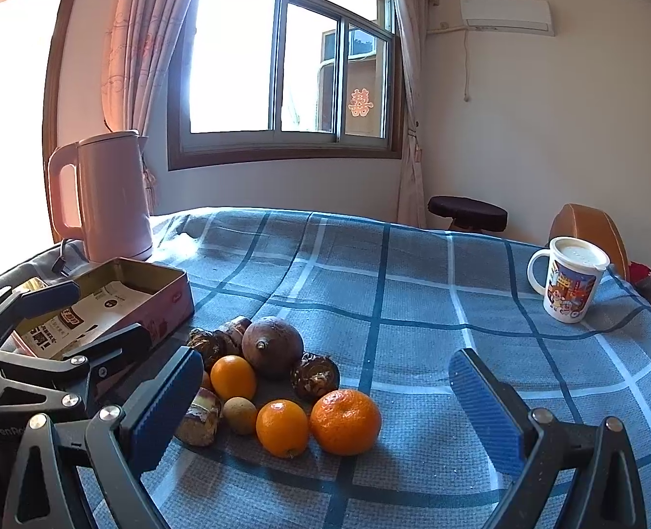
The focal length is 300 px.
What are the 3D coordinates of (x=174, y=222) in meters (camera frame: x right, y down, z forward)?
(-0.299, -0.083, 0.533)

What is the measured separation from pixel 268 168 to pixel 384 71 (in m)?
1.369

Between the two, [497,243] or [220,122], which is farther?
[220,122]

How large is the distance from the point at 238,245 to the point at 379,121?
211.0 centimetres

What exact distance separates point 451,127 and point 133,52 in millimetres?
2326

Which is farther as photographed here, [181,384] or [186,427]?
[186,427]

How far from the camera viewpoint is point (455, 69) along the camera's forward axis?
6.424 feet

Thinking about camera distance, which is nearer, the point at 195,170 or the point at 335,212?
the point at 195,170

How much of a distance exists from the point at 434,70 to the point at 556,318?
2.563 metres

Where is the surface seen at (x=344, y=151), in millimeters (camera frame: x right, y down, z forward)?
(122, -724, 1826)

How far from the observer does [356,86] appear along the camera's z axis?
1878 mm

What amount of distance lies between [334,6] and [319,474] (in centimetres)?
216.3

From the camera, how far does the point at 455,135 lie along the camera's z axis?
2178 millimetres

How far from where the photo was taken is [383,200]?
230.5cm

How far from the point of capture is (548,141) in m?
1.659

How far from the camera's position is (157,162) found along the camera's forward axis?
3.352 ft

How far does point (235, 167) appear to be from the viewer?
131.9 cm

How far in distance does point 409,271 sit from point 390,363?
190mm

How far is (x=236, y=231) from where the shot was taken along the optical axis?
494 millimetres

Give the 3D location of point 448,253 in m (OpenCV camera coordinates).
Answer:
(0.187, -0.017, 0.428)

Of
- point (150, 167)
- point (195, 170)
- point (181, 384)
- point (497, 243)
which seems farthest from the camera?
point (195, 170)

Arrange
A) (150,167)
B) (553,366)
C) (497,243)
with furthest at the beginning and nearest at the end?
(150,167) > (497,243) > (553,366)

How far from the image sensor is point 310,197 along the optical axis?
68.39 inches
